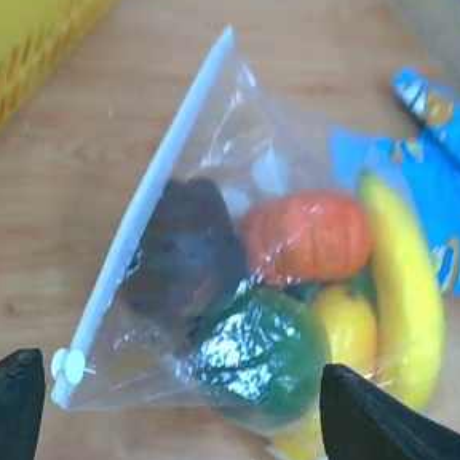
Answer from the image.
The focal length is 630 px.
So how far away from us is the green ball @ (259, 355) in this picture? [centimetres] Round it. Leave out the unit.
31
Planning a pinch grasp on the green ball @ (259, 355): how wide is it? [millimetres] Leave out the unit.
69
